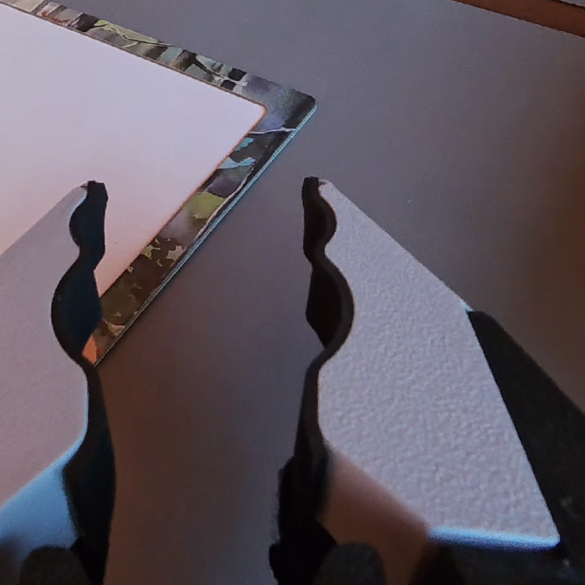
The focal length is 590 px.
The front-to-back separation from the spot at pixel (251, 543) back to the table seen at (498, 182) is 2 inches.
The straight-line distance between the table seen at (498, 182) and the spot at pixel (235, 369) is 4 inches.
Measured in 3D, the distance from the spot at pixel (246, 200) to the spot at pixel (295, 308) is 2 inches.
